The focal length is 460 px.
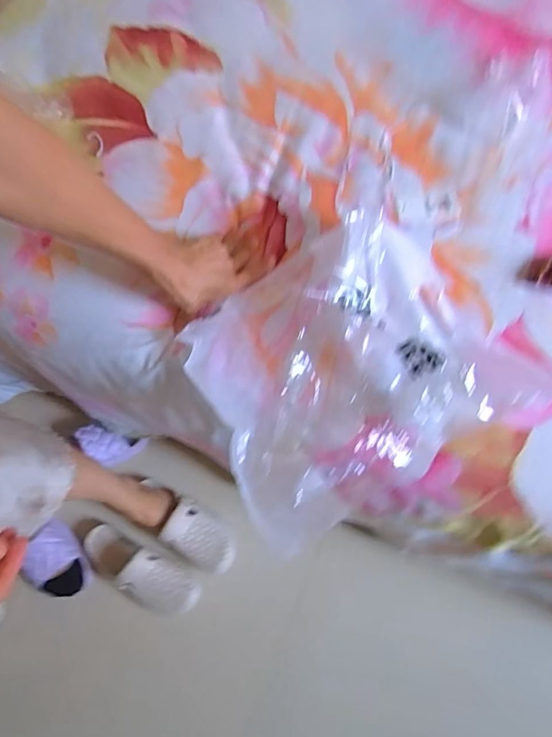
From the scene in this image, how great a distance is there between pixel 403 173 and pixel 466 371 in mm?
311

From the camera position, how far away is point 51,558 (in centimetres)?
88.7

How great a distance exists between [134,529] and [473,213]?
82.2 centimetres

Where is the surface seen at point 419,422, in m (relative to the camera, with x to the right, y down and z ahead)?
(0.144, 0.055, 0.456)

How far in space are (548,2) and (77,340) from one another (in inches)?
32.93

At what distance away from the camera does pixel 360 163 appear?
1.988 ft

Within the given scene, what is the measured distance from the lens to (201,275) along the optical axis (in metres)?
0.50

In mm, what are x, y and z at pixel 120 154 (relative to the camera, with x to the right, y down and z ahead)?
(-198, -273, 615)

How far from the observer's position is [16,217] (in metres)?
0.34

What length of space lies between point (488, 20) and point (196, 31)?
1.412 ft

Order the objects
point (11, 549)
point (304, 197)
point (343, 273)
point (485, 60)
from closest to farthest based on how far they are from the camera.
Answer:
point (11, 549) → point (343, 273) → point (304, 197) → point (485, 60)

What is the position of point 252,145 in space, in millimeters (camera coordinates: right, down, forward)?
(-31, -296, 635)

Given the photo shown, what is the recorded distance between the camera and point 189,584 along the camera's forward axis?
0.88 metres

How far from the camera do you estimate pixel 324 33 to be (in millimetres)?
761

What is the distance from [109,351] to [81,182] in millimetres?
252

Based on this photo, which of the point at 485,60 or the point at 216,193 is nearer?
the point at 216,193

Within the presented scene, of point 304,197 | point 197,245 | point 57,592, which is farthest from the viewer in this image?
point 57,592

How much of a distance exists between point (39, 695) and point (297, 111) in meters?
1.36

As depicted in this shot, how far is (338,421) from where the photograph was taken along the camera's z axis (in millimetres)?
501

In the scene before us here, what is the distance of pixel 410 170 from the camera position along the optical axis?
0.61 m

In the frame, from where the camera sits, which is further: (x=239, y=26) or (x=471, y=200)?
(x=239, y=26)

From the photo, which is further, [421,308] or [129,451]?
[129,451]

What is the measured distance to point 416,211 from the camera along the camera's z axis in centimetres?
58.2
